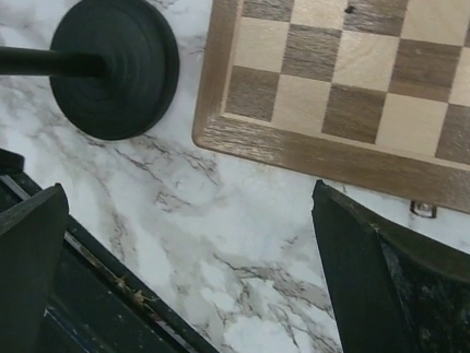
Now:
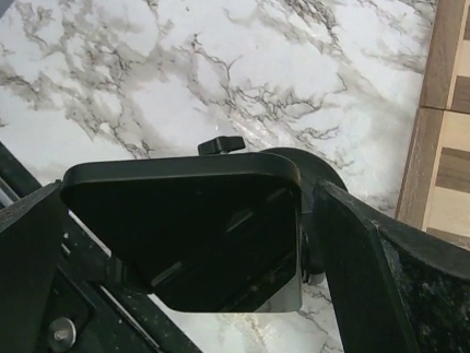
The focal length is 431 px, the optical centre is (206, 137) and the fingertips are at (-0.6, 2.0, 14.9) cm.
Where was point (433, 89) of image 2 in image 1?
out of view
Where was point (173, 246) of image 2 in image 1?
out of view
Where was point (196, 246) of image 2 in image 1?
out of view
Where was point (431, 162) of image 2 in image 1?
out of view
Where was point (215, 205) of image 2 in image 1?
out of view
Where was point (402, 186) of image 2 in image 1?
[210, 21]
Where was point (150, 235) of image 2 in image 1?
out of view
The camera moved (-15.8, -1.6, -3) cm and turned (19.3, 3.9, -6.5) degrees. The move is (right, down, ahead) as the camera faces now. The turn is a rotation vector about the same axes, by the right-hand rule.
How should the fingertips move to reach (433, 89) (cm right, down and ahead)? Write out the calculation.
Same point in image 1: out of view, so can't triangulate
Depth by eye ≈ 32.3 cm
Right of the camera ≈ 17.2 cm
Down from the camera ≈ -3.7 cm
From the fingertips = (right, down, depth) - fingertips = (17.2, -3.7, 32.3) - (-0.6, 2.0, 14.9) = (17.8, -5.7, 17.4) cm
Between the fingers? no
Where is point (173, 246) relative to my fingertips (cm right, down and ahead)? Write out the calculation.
Same point in image 1: out of view, so can't triangulate
Depth by eye ≈ 16.8 cm
Right of the camera = (x - centre x) * depth / focal length = (173 - 206) * 16.8 / 431 = -1.3 cm
Down from the camera = (y - centre y) * depth / focal length = (246 - 137) * 16.8 / 431 = 4.2 cm
From the fingertips = (right, down, depth) - fingertips = (-1.3, 4.2, 16.8) - (-0.6, 2.0, 14.9) = (-0.7, 2.2, 1.9) cm
Between the fingers? no
